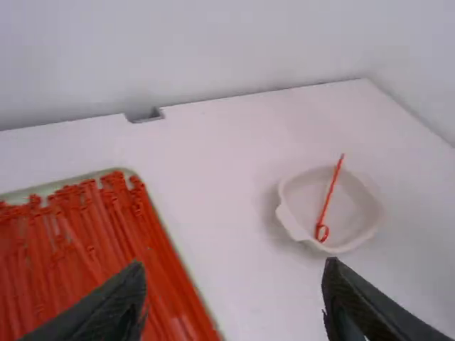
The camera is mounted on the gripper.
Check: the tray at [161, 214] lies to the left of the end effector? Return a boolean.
true
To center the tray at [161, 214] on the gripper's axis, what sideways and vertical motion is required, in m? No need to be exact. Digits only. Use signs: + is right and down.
-0.10, 0.15
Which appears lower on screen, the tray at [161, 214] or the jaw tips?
the jaw tips
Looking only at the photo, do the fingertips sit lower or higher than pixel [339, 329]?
higher
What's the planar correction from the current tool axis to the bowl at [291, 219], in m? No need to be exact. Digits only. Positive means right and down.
0.08, 0.16
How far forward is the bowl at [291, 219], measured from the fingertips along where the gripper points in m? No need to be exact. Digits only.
0.25
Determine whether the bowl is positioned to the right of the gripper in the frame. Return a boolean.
true
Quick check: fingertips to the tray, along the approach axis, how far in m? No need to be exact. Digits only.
0.25
